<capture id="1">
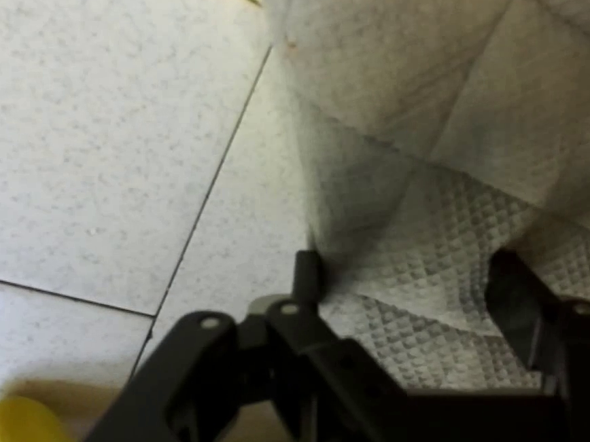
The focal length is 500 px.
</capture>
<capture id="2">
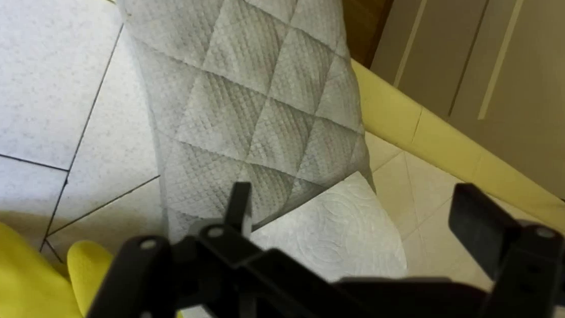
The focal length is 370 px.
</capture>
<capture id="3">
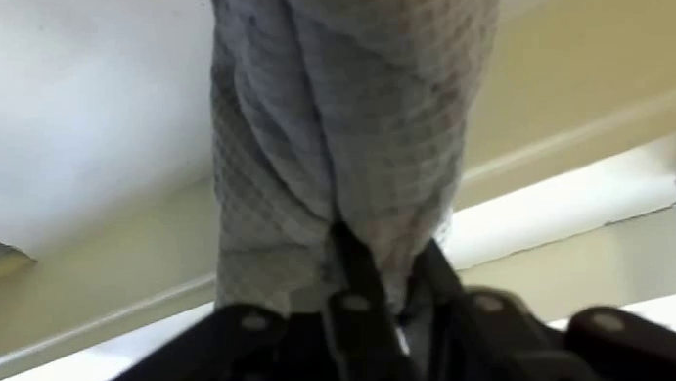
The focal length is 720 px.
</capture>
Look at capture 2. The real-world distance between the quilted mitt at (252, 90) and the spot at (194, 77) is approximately 0.039 metres.
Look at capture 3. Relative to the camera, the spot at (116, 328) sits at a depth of 0.461 metres.
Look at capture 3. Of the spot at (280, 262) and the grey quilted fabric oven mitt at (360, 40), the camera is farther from the spot at (280, 262).
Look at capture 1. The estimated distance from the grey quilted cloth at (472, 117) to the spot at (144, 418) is 0.106 metres.
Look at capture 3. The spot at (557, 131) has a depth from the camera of 0.310 metres.
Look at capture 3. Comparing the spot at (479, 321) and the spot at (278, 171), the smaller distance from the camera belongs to the spot at (479, 321).
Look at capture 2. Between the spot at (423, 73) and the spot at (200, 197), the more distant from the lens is the spot at (423, 73).
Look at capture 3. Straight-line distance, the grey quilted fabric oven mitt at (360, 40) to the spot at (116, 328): 0.378 metres.
